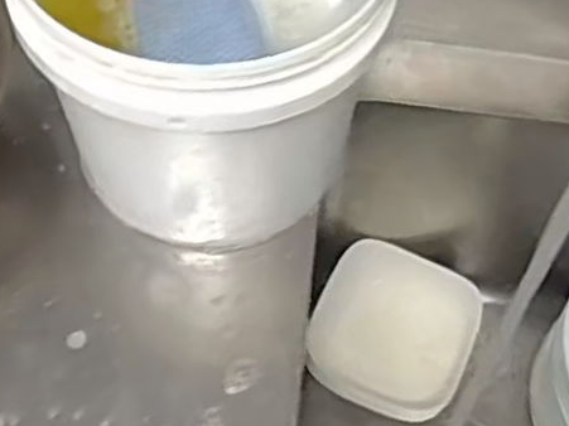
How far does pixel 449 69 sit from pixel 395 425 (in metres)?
0.353

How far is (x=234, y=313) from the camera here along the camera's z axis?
22.66 inches

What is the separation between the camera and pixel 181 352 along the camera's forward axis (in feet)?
1.857

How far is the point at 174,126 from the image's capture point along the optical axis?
45.6cm

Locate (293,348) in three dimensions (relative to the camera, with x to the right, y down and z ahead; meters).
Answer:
(0.007, 0.088, 0.568)

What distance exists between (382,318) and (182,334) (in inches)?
12.81

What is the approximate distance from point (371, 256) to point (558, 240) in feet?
1.127

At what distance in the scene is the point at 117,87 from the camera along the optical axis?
444mm

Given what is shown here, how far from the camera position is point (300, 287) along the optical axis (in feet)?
1.955

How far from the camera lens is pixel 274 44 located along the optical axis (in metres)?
0.495

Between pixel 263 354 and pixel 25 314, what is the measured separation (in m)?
0.157

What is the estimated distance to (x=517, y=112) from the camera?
0.696 meters

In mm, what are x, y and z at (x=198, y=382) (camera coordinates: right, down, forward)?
(-53, 107, 556)

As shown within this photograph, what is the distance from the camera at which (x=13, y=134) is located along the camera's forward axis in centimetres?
62.9

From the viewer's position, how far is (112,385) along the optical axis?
555 mm

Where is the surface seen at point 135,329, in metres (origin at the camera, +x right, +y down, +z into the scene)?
(-0.096, 0.075, 0.574)

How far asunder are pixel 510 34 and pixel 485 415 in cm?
38.1

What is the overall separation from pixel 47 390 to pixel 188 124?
209 mm
